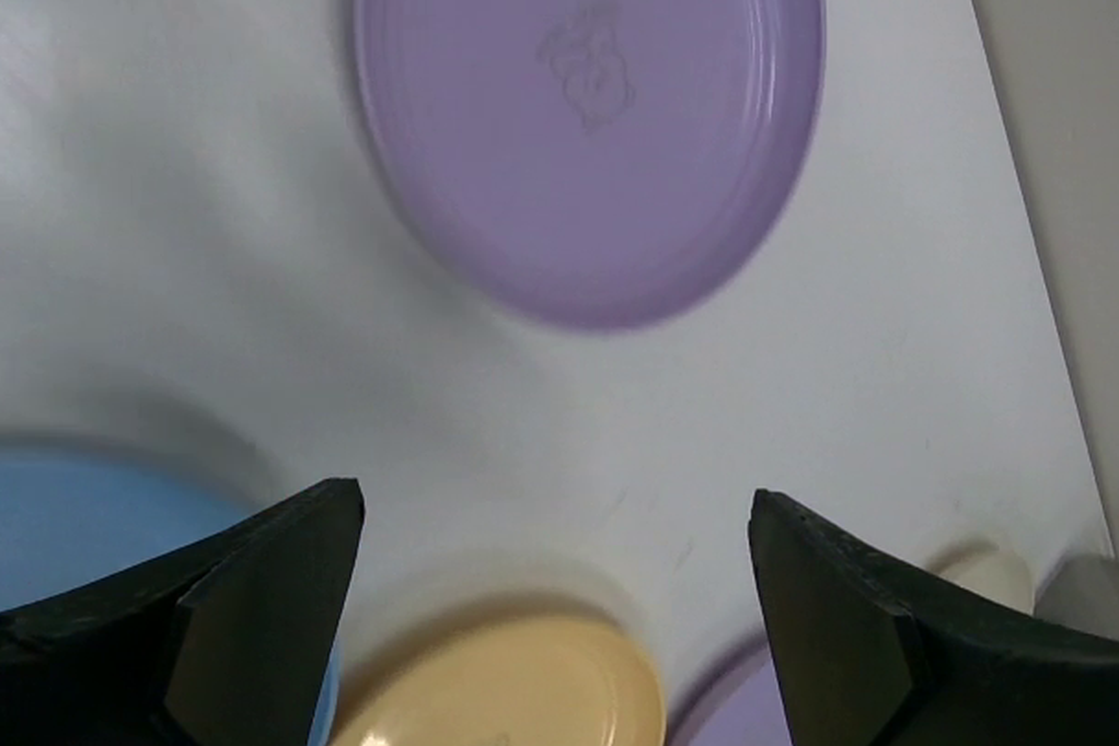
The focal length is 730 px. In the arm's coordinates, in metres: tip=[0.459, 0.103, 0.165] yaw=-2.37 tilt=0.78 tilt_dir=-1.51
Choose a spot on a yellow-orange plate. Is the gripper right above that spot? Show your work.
Yellow-orange plate: at (516, 743)
Going straight down, the gripper lands at: (353, 359)
Gap right in the image ≈ 0.064 m
Gap up in the image ≈ -0.206 m
Image right, in the arm's axes = (cos(yaw), sin(yaw)) = (cos(-2.37), sin(-2.37)) = (-0.717, -0.697)
Image up, in the arm's axes = (-sin(yaw), cos(yaw)) = (0.697, -0.717)
Move = gap right · image right + gap up · image up = 0.064 · (-0.717, -0.697) + (-0.206) · (0.697, -0.717) = (-0.189, 0.103) m
Goal = tip + move = (0.459, 0.103) + (-0.189, 0.103) = (0.270, 0.206) m
Distance to move = √((-0.189)² + 0.103²) = 0.215 m
Lined up (within 0.02 m)? 0.215 ≥ 0.02, so no
